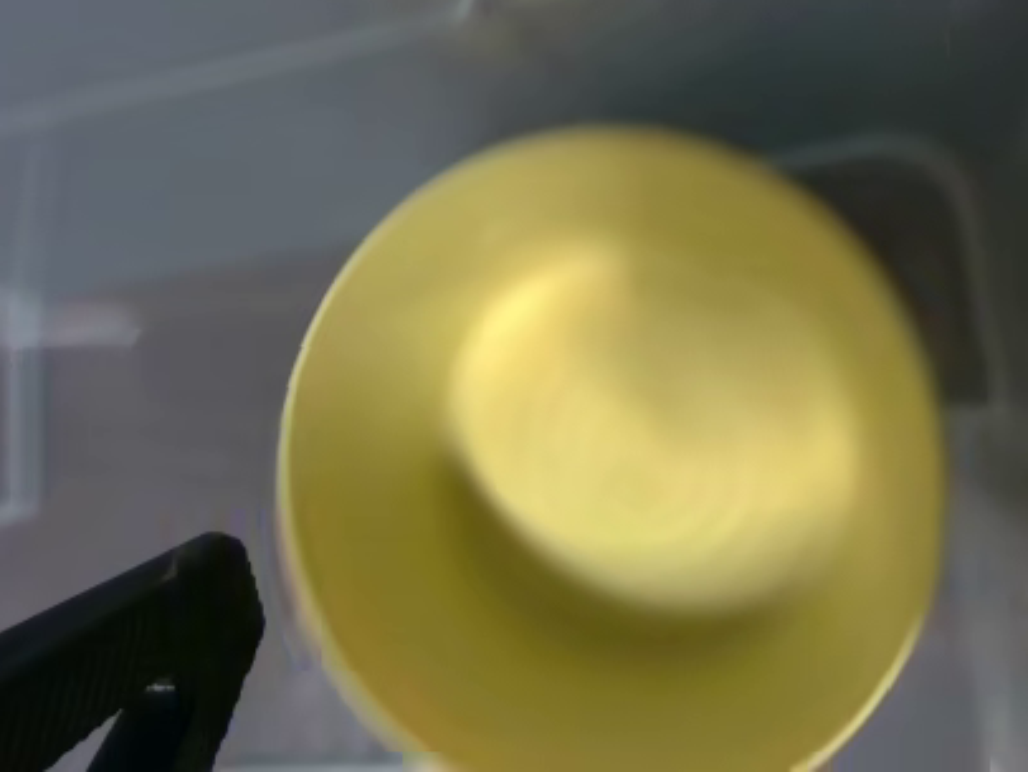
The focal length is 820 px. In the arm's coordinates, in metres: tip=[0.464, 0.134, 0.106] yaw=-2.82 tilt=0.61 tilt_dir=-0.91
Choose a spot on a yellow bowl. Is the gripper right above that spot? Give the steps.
Yellow bowl: at (614, 451)
Going straight down, the gripper lands at: (734, 525)
Error right in the image ≈ -0.029 m
Error up in the image ≈ 0.016 m
Image right, in the arm's axes = (cos(yaw), sin(yaw)) = (cos(-2.82), sin(-2.82)) = (-0.949, -0.316)
Image up, in the arm's axes = (-sin(yaw), cos(yaw)) = (0.316, -0.949)
Move = error right * image right + error up * image up = -0.029 * (-0.949, -0.316) + 0.016 * (0.316, -0.949) = (0.033, -0.006) m
Target = tip + move = (0.464, 0.134) + (0.033, -0.006) = (0.497, 0.128) m
Distance to move = sqrt(0.033^2 + (-0.006)^2) = 0.034 m
Lined up (within 0.02 m)? 0.034 >= 0.02, so no
